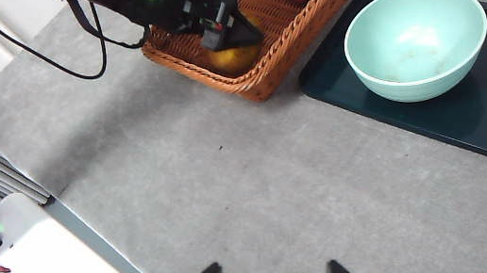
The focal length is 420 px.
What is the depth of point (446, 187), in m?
0.361
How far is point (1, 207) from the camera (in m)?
0.544
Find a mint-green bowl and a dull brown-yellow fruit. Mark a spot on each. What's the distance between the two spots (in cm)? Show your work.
Mint-green bowl: at (416, 39), depth ≈ 42.9 cm
Dull brown-yellow fruit: at (233, 61), depth ≈ 48.4 cm
Offset across the image ≈ 18.9 cm
Depth offset = 48.4 - 42.9 = 5.5 cm
Straight-line distance = √(offset across the image² + depth offset²) = √(18.9² + 5.5²) = 19.7 cm
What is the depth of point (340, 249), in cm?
36.6
